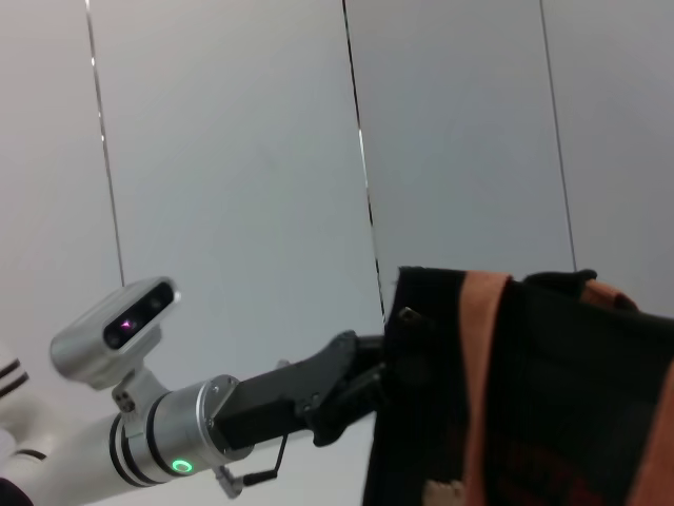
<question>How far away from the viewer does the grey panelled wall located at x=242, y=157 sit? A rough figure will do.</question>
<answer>Around 96 cm.</answer>
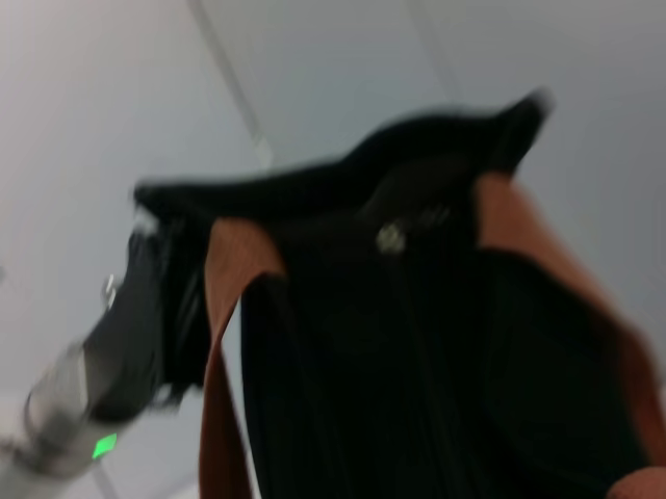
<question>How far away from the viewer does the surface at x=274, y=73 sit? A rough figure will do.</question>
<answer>Around 87 cm.</answer>
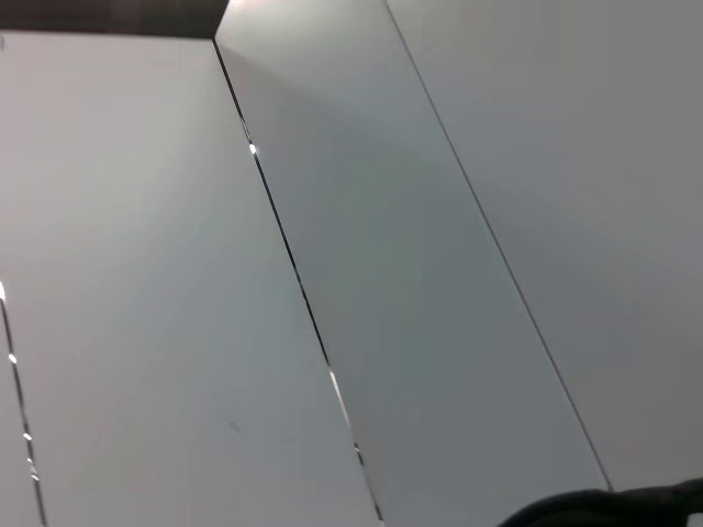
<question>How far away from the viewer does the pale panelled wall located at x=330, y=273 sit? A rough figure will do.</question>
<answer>Around 94 cm.</answer>
